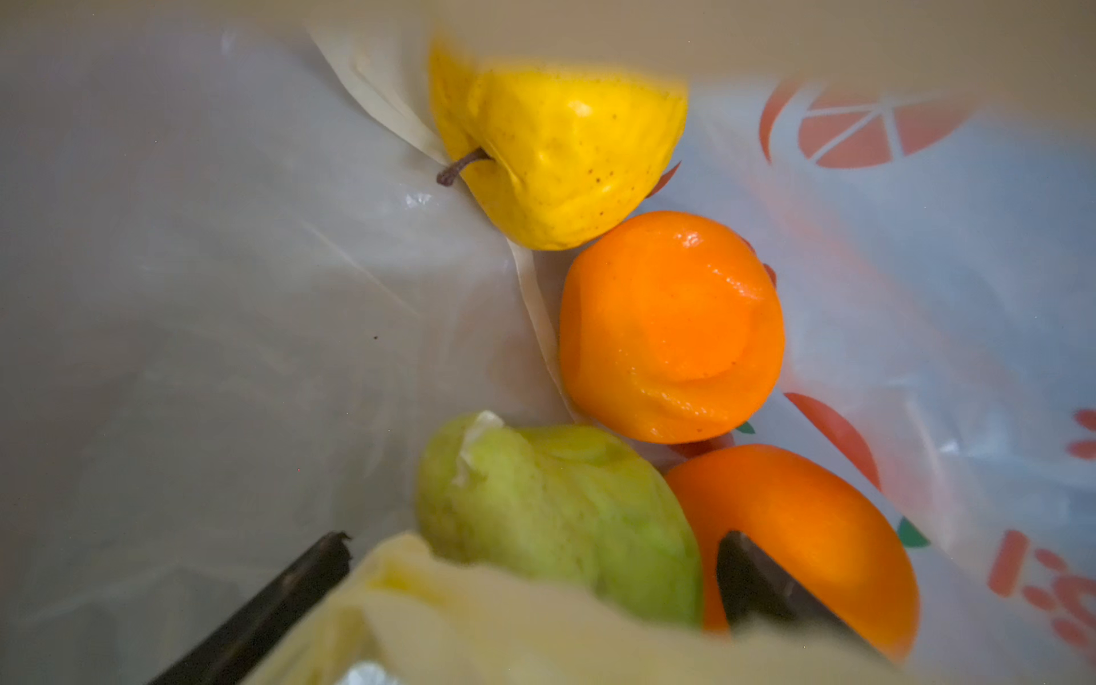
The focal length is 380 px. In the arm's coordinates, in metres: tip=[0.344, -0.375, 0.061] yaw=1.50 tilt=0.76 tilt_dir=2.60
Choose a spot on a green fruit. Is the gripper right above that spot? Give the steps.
Green fruit: pixel (551, 510)
Where the gripper would land: (531, 557)
Offset right in the picture ≈ -0.008 m (measured in the arm's xy plane; from this camera angle, the point appears right of the landing spot)
Offset up in the picture ≈ 0.015 m
Picture right, in the arm's axes = (cos(yaw), sin(yaw)) = (cos(1.50), sin(1.50)) = (0.071, 0.997)
Picture up, in the arm's axes = (-sin(yaw), cos(yaw)) = (-0.997, 0.071)
Move = offset right × picture right + offset up × picture up = -0.008 × (0.071, 0.997) + 0.015 × (-0.997, 0.071) = (-0.016, -0.007) m
Goal = tip + move = (0.344, -0.375) + (-0.016, -0.007) = (0.328, -0.382) m
Length of the move = √((-0.016)² + (-0.007)²) = 0.017 m
Lined up (within 0.02 m)? 0.017 < 0.02, so yes
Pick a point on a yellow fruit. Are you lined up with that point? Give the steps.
Yellow fruit: pixel (563, 153)
Where the gripper would land: (531, 557)
Offset right in the picture ≈ 0.001 m
Offset up in the picture ≈ 0.092 m
Picture right, in the arm's axes = (cos(yaw), sin(yaw)) = (cos(1.50), sin(1.50)) = (0.071, 0.997)
Picture up, in the arm's axes = (-sin(yaw), cos(yaw)) = (-0.997, 0.071)
Move = offset right × picture right + offset up × picture up = 0.001 × (0.071, 0.997) + 0.092 × (-0.997, 0.071) = (-0.092, 0.008) m
Goal = tip + move = (0.344, -0.375) + (-0.092, 0.008) = (0.252, -0.367) m
Length of the move = √((-0.092)² + 0.008²) = 0.092 m
Lined up (within 0.02 m)? 0.092 ≥ 0.02, so no
